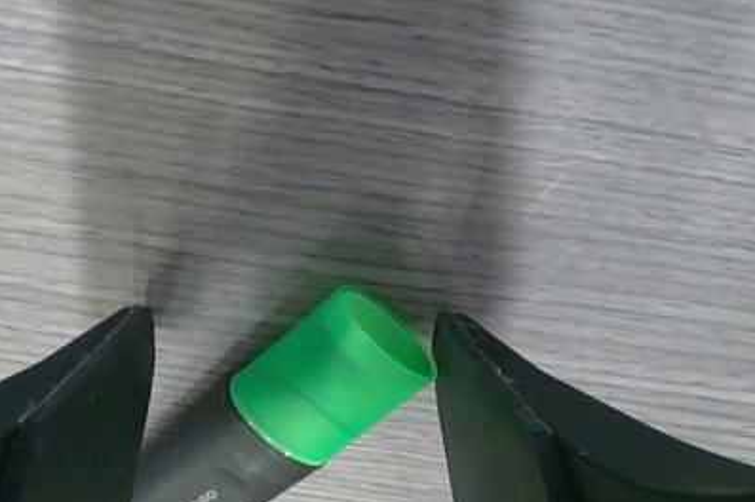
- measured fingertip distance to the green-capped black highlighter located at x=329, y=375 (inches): 0.6
